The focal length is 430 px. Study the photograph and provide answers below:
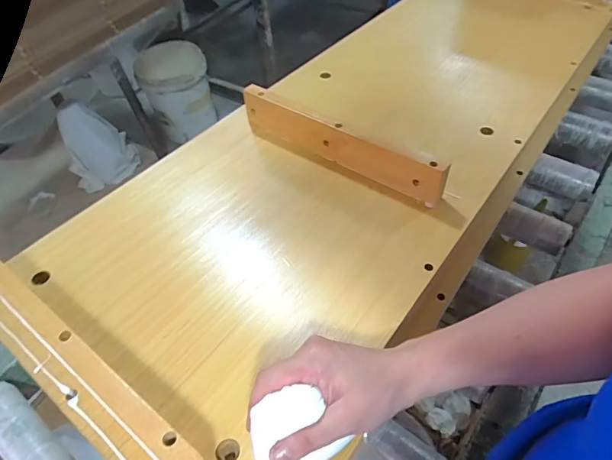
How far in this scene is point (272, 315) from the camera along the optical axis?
0.425 metres

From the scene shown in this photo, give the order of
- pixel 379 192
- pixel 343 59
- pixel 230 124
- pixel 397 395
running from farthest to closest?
1. pixel 343 59
2. pixel 230 124
3. pixel 379 192
4. pixel 397 395

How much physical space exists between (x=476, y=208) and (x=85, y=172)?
149.4 centimetres

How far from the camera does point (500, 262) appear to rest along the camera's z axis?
4.620 feet

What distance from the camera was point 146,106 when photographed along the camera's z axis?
1.874 metres

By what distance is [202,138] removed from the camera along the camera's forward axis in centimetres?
61.6

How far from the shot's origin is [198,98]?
1.785 metres

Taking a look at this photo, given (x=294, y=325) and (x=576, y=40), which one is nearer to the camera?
(x=294, y=325)

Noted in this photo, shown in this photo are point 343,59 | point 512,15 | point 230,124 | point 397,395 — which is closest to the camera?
point 397,395

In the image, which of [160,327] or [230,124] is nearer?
[160,327]

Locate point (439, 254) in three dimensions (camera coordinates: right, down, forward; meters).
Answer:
(0.145, 0.027, 0.463)

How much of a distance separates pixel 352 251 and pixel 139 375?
252mm

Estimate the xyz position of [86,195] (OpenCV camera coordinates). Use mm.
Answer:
(-837, -133, 1623)

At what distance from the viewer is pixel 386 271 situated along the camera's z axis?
464 mm

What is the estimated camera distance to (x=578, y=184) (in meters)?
0.788

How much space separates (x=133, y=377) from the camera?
1.276 feet

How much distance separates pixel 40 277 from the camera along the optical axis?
0.468 m

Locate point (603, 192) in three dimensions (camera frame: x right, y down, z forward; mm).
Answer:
(531, -66, 760)

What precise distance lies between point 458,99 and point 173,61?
4.314 ft

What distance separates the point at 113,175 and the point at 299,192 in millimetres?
1299

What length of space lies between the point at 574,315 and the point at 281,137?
42.7cm

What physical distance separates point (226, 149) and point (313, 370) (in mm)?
386
